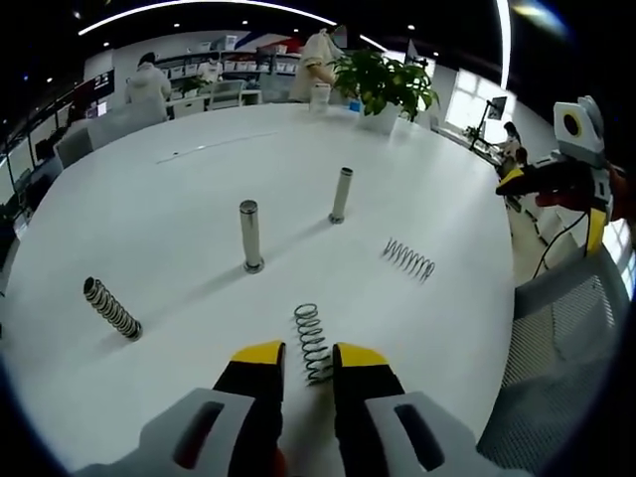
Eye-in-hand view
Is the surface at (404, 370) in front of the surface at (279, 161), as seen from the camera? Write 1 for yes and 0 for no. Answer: 1
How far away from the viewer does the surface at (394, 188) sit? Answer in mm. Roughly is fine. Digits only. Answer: 311
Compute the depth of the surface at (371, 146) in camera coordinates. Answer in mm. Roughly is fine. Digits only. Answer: 482
